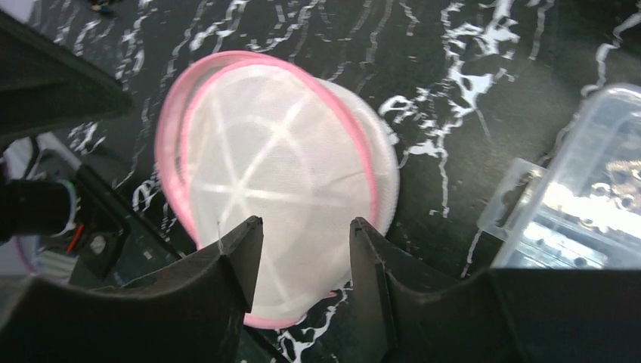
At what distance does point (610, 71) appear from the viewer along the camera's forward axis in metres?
0.18

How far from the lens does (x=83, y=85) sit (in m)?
0.17

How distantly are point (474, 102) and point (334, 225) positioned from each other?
12.3 centimetres

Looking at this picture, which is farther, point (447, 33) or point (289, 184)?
point (447, 33)

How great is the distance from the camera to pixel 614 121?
146 mm

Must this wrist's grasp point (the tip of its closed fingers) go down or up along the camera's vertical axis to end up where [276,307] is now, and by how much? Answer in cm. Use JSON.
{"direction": "down", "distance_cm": 5.4}

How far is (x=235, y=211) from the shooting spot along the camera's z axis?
0.20m

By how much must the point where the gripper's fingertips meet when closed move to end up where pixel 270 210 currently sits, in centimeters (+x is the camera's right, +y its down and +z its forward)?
(-2.1, -0.3, 4.0)

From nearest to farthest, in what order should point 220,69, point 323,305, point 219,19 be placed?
point 220,69 < point 323,305 < point 219,19

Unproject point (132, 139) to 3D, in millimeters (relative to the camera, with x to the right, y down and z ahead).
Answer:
(-206, -50, 356)

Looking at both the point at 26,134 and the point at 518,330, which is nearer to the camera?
the point at 518,330

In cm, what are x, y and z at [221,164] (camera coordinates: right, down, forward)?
(-6.2, -1.3, 20.3)

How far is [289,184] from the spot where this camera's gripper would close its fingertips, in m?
0.04

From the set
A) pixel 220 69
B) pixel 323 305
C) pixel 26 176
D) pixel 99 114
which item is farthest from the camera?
pixel 26 176

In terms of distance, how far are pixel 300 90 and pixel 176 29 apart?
23.2 cm

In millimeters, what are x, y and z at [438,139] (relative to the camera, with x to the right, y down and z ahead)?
(79, -30, 220)

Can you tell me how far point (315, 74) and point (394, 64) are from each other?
6.4 cm

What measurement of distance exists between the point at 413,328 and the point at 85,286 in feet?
1.42

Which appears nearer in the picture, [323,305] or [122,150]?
[323,305]

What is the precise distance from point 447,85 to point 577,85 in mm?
72

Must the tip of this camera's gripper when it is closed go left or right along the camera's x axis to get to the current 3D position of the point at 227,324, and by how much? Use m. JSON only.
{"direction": "left", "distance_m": 0.018}

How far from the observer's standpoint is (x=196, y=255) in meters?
0.10

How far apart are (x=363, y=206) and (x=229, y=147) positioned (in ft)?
0.29

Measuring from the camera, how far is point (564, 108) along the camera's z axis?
0.19 meters

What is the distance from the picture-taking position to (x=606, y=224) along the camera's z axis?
0.567ft

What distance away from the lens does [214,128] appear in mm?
209

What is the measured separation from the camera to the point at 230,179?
0.655 feet
